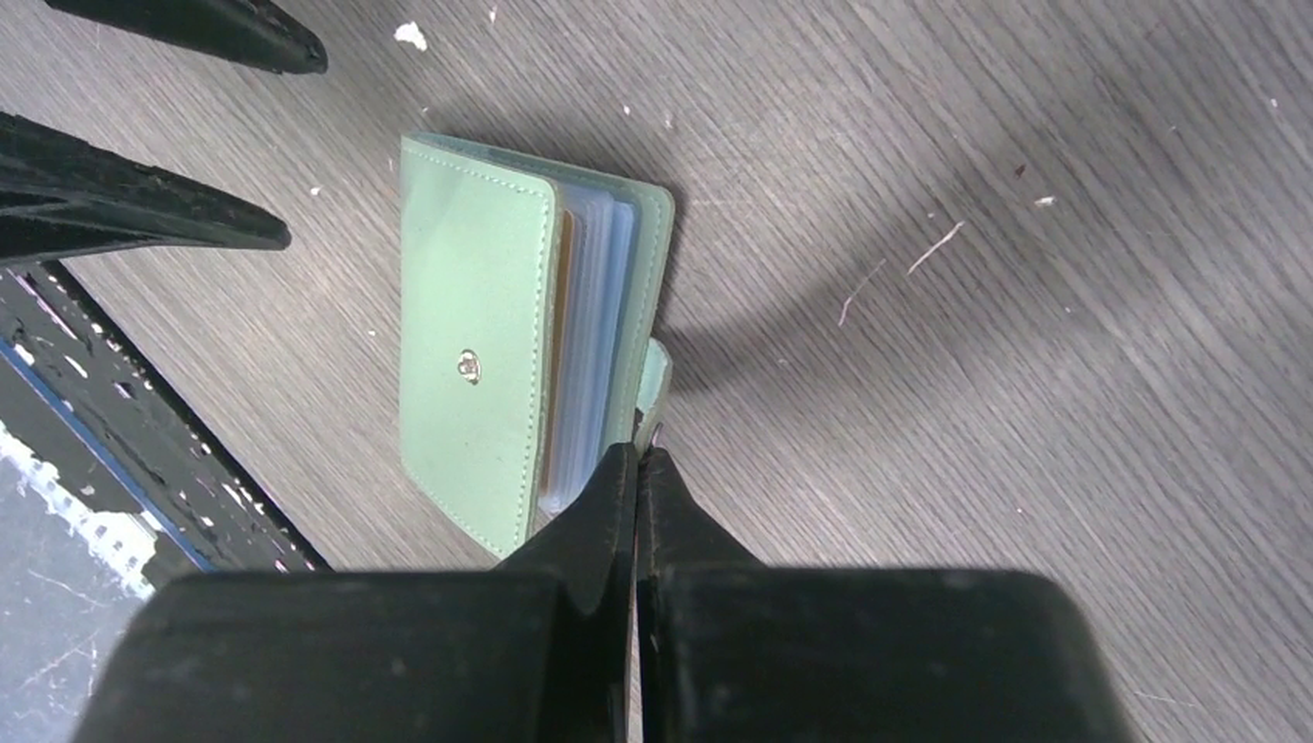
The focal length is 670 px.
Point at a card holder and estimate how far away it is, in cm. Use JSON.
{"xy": [485, 194], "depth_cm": 15.6}
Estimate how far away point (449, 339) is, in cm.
17.8
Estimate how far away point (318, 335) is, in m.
0.241
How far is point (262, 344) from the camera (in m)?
0.252
